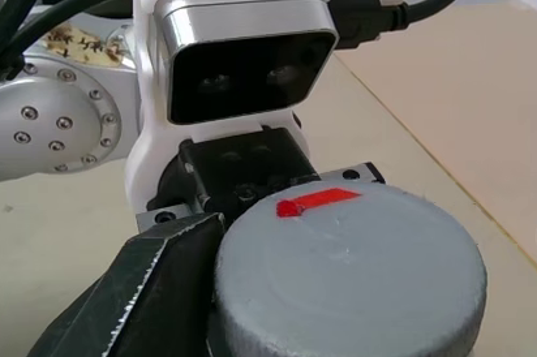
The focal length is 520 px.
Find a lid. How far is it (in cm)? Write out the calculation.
Position in the image: (348, 280)
Endpoints: (218, 293), (485, 293)
Span in pixels = 485 - 218 = 267 px
Real span ≈ 4.4 cm
Distance from the camera = focal length * real span / span in pixels = 520 * 4.4 / 267 = 8.6 cm
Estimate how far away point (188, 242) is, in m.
0.078
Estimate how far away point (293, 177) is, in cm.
15.0
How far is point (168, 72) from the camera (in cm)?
11.7
